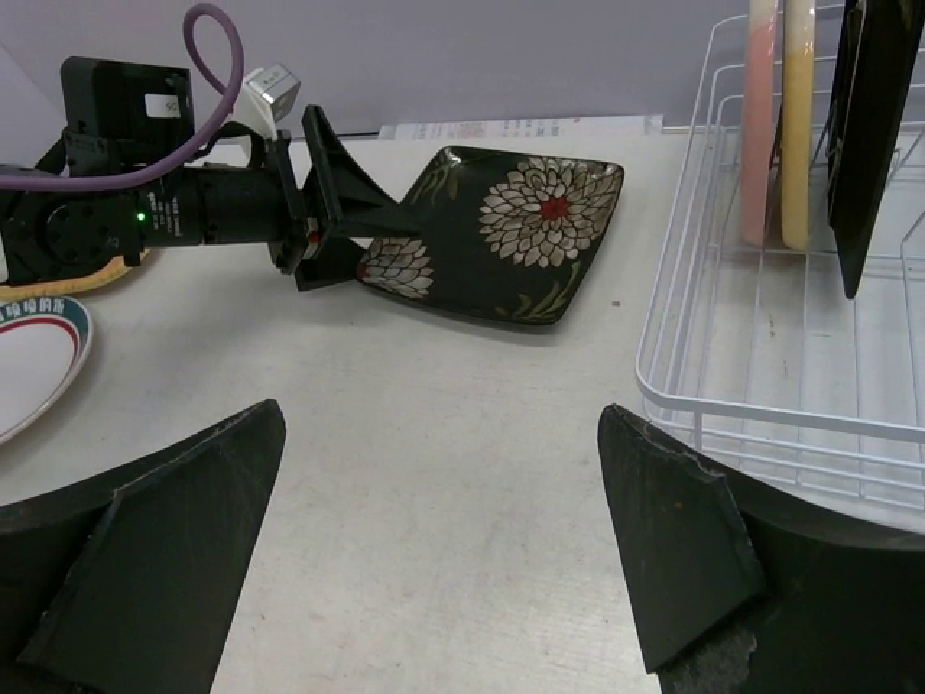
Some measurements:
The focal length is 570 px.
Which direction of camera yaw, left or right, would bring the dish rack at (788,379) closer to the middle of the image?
right
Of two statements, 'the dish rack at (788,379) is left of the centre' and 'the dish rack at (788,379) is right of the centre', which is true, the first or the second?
the second
